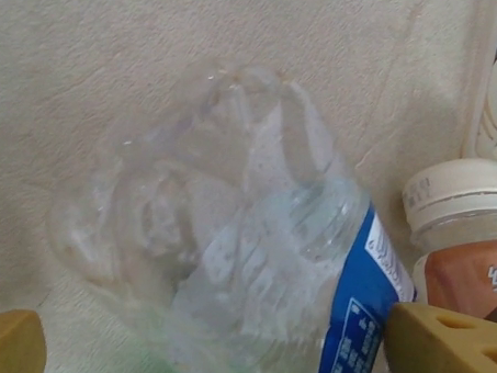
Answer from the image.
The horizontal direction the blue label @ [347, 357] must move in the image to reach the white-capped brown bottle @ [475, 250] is right.
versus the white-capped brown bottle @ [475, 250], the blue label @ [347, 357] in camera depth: closer
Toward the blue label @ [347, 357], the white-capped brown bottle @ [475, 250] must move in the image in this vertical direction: down.
